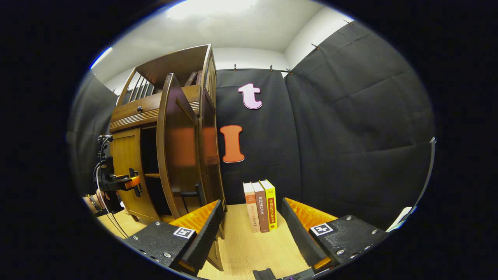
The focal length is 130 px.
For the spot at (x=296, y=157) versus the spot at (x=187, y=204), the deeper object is the spot at (x=296, y=157).
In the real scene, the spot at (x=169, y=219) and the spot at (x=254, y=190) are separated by 51.9 centimetres, point to point.
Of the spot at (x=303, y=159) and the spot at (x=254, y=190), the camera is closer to the spot at (x=254, y=190).
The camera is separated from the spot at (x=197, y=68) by 72.3 centimetres.
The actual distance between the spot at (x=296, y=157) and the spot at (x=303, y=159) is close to 6.4 centimetres.
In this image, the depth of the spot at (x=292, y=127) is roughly 106.6 centimetres.
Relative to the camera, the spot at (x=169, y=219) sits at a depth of 45.2 centimetres.
